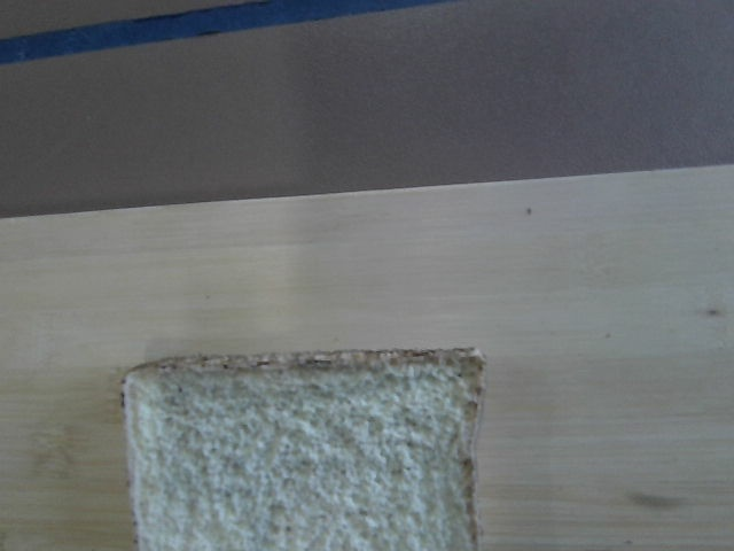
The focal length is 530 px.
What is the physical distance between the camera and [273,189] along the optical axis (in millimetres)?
190

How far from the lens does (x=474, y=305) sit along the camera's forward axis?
0.17 metres

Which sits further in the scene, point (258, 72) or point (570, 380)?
point (258, 72)

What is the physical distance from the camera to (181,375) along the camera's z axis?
0.17 m

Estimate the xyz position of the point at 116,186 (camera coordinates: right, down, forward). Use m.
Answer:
(-0.094, -0.033, 0.198)

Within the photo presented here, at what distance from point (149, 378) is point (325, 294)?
0.06 metres

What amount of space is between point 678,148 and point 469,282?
82 millimetres

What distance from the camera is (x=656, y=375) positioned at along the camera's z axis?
0.526ft

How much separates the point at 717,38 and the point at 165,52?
0.630ft

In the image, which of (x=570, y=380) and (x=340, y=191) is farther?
(x=340, y=191)

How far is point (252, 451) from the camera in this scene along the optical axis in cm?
16.3

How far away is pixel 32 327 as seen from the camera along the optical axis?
18.6cm

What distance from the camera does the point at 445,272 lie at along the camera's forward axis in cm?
17.0

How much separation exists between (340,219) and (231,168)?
49mm

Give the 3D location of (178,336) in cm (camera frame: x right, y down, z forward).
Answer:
(-6.4, 2.1, 18.0)

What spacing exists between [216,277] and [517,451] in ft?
0.37

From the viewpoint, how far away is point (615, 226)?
0.16m

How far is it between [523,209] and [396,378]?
0.218ft

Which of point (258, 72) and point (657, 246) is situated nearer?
point (657, 246)

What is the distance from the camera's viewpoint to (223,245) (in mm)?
180

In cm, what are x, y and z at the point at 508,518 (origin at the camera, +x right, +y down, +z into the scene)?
(4.4, 7.6, 16.5)
